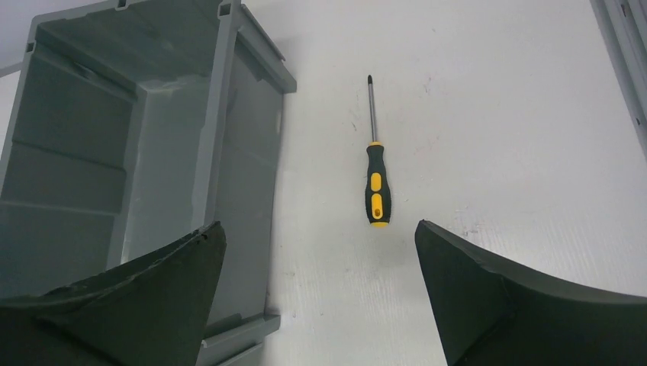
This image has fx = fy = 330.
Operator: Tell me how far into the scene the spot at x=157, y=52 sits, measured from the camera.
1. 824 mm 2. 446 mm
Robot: 2
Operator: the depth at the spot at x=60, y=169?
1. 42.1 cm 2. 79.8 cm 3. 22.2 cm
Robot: 1
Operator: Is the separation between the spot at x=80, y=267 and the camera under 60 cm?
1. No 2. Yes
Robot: 2
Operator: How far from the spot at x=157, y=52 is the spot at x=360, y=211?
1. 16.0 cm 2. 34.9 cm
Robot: 2
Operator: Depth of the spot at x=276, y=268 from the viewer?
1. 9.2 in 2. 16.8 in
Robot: 2
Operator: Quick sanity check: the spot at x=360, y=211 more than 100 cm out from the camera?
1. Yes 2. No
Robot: 2
